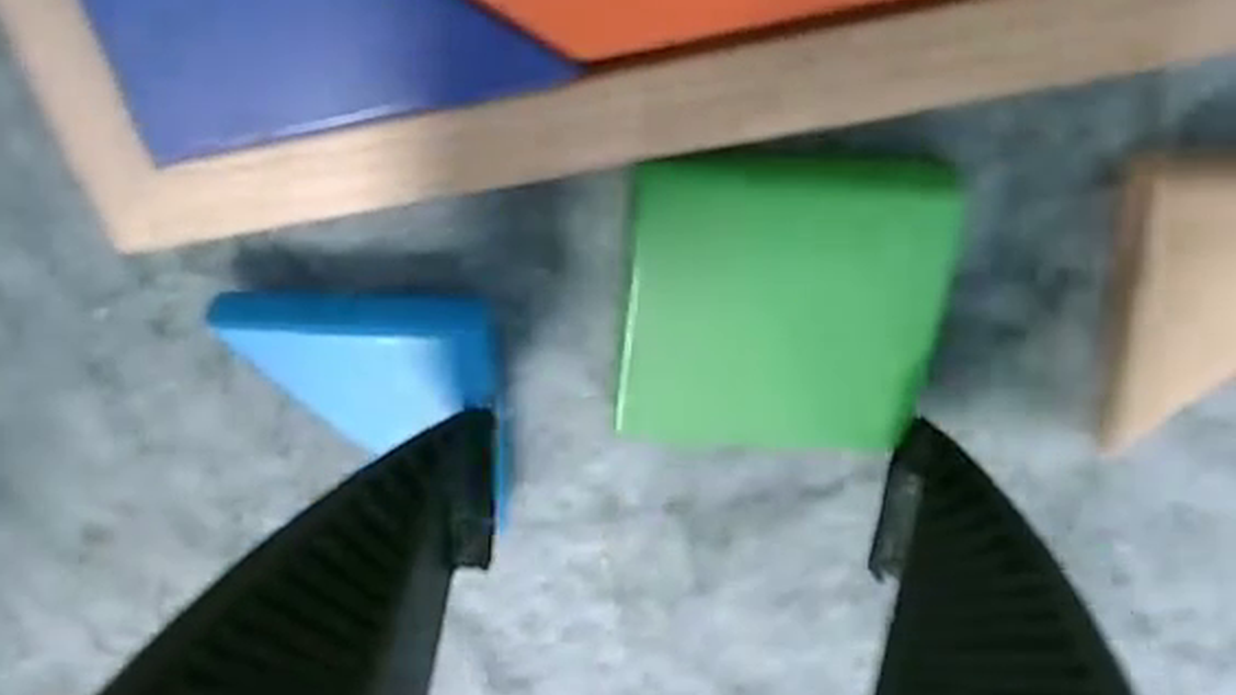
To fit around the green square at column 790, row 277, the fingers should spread 3.5 centimetres.
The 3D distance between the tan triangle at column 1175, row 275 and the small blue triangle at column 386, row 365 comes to 8.9 centimetres.
